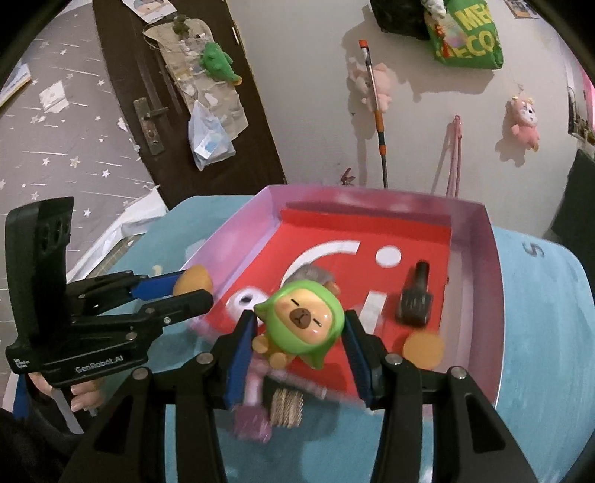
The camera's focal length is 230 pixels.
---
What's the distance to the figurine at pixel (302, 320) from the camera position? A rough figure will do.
about 10cm
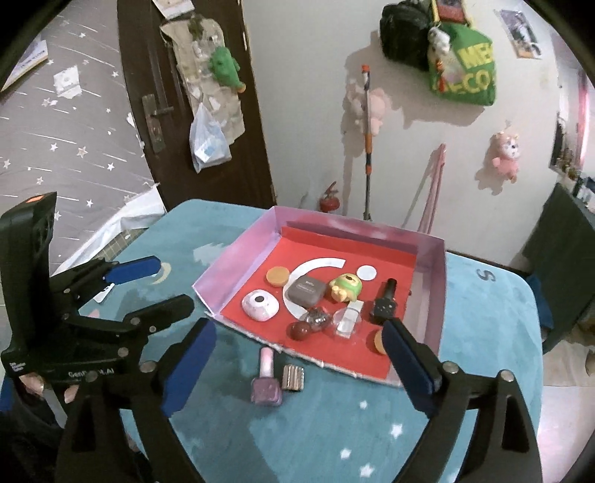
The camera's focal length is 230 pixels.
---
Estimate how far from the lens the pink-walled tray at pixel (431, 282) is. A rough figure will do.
about 32cm
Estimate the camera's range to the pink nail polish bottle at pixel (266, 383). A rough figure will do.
about 24cm
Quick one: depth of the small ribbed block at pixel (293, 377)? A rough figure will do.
about 24cm
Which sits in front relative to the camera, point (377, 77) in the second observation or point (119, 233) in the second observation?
point (119, 233) in the second observation
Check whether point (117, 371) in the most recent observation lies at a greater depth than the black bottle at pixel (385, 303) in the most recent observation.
no
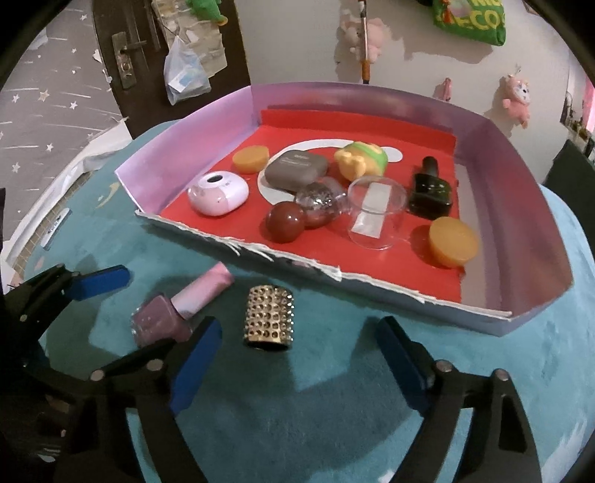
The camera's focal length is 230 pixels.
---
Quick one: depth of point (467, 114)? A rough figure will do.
about 16cm
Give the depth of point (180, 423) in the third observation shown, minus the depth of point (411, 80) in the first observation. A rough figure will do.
-61cm
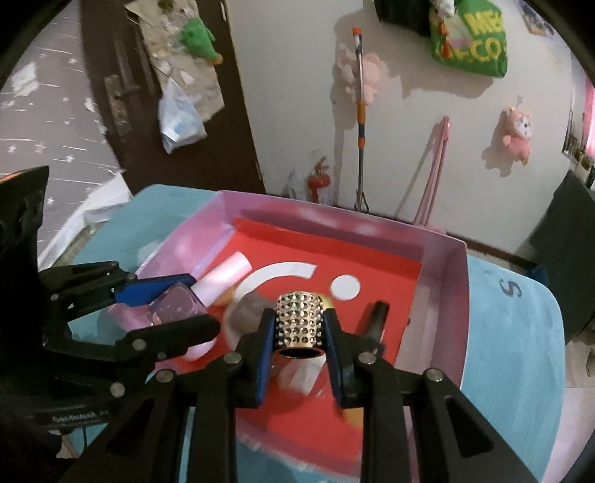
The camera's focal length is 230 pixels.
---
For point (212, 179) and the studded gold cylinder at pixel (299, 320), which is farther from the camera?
point (212, 179)
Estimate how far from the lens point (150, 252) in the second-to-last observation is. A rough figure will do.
about 17cm
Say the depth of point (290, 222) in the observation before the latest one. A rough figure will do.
about 14cm
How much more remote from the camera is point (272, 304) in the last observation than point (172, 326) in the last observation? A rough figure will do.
about 13cm
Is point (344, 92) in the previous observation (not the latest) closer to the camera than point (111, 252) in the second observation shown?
yes
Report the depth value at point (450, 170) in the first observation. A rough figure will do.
about 89cm
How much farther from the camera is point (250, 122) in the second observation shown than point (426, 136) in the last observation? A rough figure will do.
34cm
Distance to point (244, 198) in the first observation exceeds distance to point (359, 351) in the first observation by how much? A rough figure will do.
about 42cm
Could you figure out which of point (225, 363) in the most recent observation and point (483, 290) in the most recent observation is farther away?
point (483, 290) in the most recent observation
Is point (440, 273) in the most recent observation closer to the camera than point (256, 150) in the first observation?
yes
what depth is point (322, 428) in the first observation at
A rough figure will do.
about 15cm
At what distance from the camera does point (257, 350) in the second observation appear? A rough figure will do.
about 29cm
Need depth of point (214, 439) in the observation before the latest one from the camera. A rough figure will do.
about 9cm
